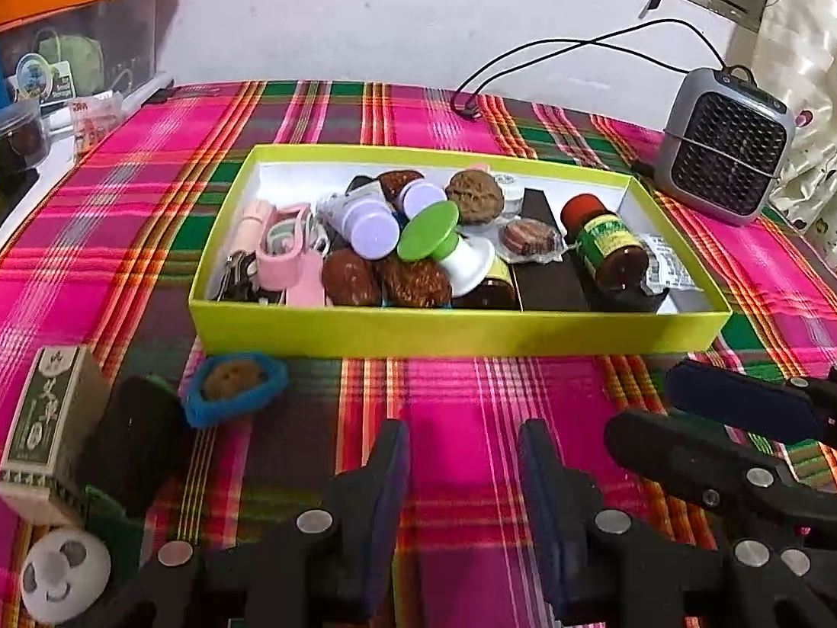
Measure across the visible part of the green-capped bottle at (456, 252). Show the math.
True size ≈ 4.3 cm
Edge pixels: (410, 220), (487, 274)
Apparent size = √((487 − 410)² + (274 − 220)²) = 94 px
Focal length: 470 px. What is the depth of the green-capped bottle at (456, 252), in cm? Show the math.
Depth = focal length × true size ÷ apparent size = 470 × 4.3 ÷ 94 = 21.5 cm
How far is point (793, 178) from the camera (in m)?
0.66
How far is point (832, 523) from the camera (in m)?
0.07
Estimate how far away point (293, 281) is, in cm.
19.8
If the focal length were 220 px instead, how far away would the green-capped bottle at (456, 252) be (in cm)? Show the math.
Depth = focal length × true size ÷ apparent size = 220 × 4.3 ÷ 94 = 10.1 cm
